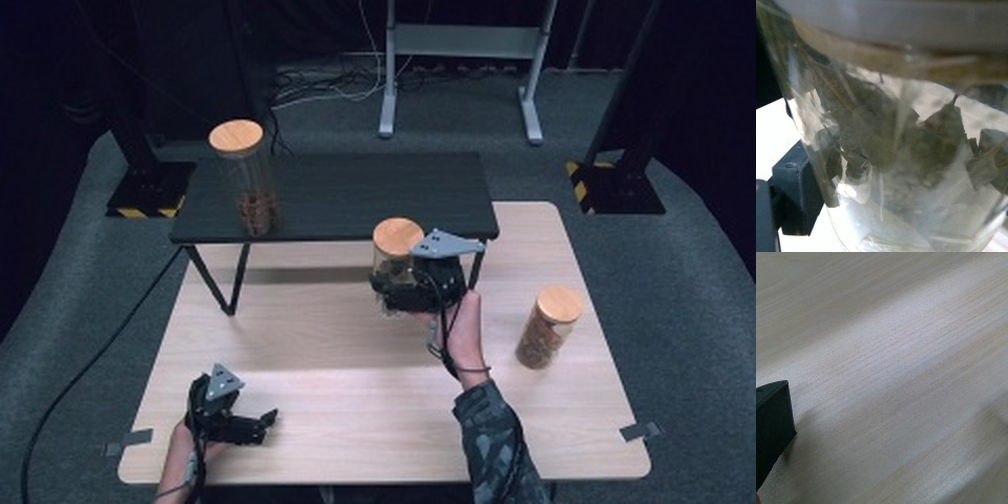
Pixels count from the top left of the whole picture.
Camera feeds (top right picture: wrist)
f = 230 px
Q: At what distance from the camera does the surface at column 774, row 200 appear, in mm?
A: 66 mm.
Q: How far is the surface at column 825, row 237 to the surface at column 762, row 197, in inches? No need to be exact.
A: 9 in.
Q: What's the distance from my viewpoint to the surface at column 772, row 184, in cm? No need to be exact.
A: 7 cm.
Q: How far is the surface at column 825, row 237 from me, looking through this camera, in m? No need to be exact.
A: 0.27 m.
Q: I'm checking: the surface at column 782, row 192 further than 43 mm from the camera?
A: Yep.
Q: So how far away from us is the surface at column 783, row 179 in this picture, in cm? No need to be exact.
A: 7 cm.
